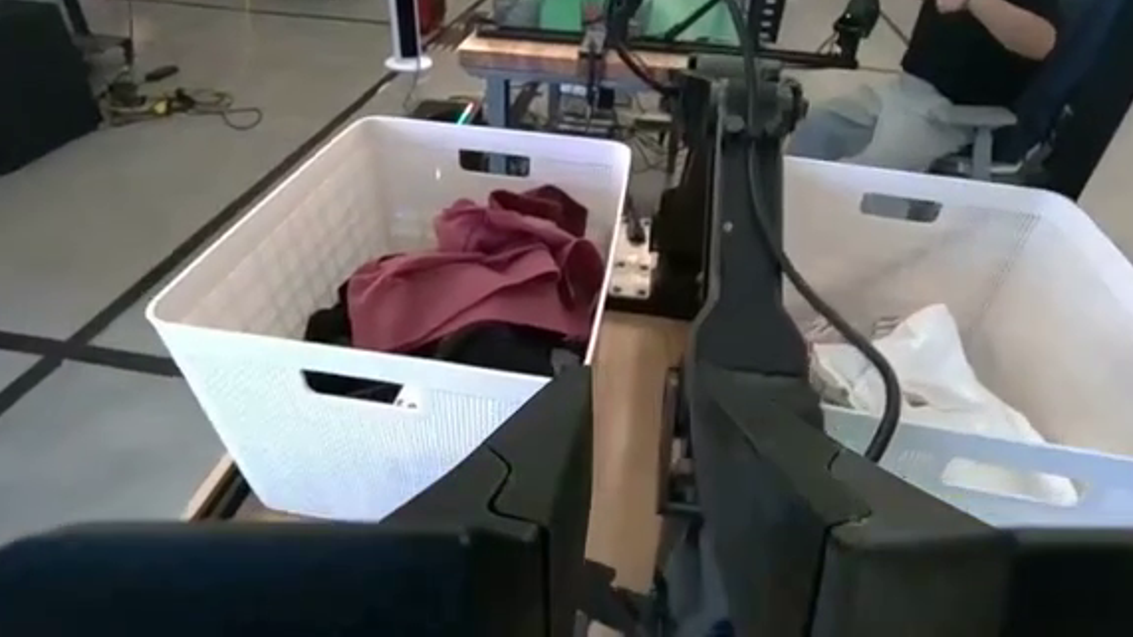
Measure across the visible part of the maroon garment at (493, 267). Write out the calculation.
Real span ≈ 22.2 cm
Edge pixels: (352, 277), (601, 260)
Apparent span = √((601 - 352)² + (277 - 260)²) = 250 px
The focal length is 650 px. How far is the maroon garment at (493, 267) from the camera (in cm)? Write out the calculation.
Distance from the camera = focal length × real span / apparent span = 650 × 22.2 / 250 = 57.7 cm
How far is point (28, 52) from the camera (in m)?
2.744
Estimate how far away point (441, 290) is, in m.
0.544
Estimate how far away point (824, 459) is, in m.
0.072
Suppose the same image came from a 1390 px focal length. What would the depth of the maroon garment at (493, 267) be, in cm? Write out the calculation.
Distance from the camera = focal length × real span / apparent span = 1390 × 22.2 / 250 = 123.4 cm
